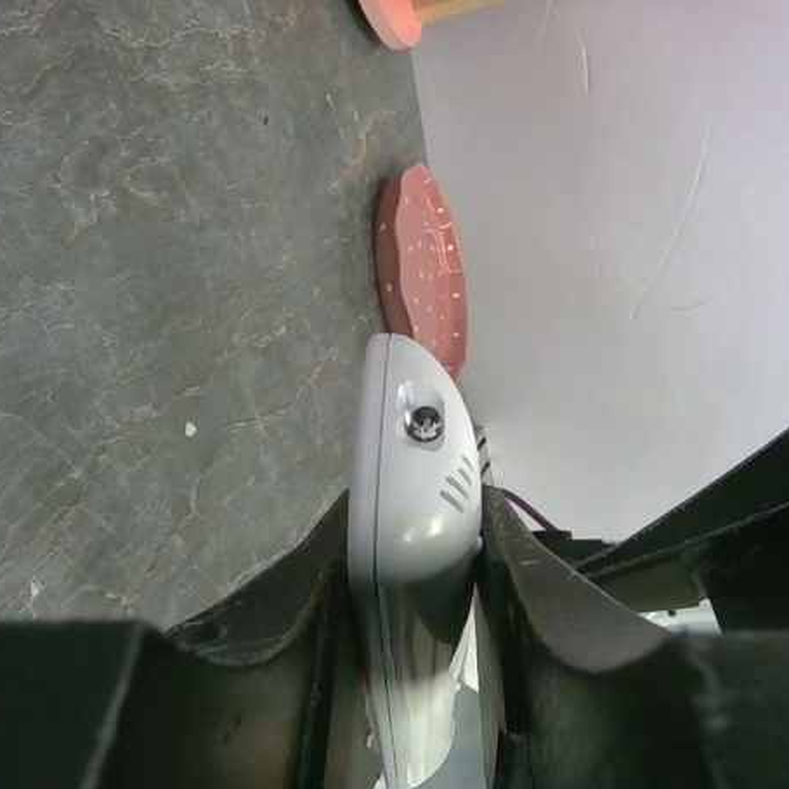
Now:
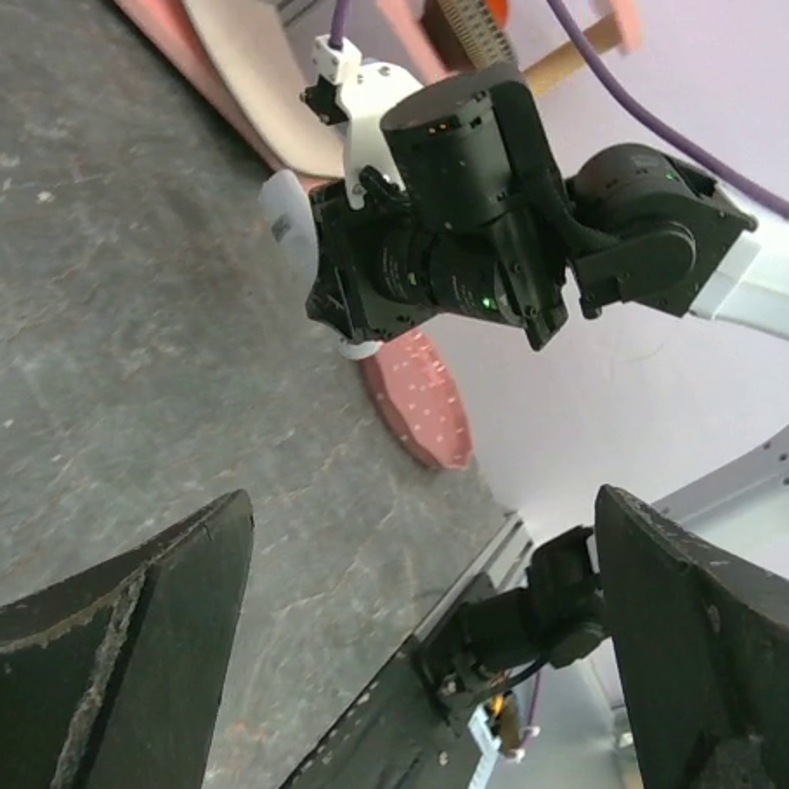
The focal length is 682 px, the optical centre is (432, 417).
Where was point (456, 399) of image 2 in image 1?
[461, 296]
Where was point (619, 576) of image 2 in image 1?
on the gripper
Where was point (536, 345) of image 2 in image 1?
moved
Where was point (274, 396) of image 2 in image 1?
[271, 277]
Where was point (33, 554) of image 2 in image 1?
out of view
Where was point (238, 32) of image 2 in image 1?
out of view
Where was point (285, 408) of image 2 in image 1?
[280, 294]
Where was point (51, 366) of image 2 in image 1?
out of view
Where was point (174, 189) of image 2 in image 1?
out of view
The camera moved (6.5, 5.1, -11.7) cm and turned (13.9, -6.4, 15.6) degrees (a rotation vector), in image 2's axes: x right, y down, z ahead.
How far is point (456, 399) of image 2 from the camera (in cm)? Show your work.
In image 1: (461, 296)
Lens distortion: small
With the camera's turn undone = (461, 296) rotated by (-13.9, 6.4, -15.6) degrees = (525, 447)
Shift in x = 525 - 456 = 69 px
Pixels from centre = 525 - 432 = 93 px
Depth = (focal length · move right - pixels from centre · move ahead) / shift = (682 · 6.5 - 93 · (-11.7)) / 69 = (4433 - (-1088.1)) / 69 = 5521.1 / 69 = 80.0 cm
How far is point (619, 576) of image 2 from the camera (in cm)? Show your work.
In image 1: it moves with the camera, so can't triangulate
Depth ≈ 12.9 cm
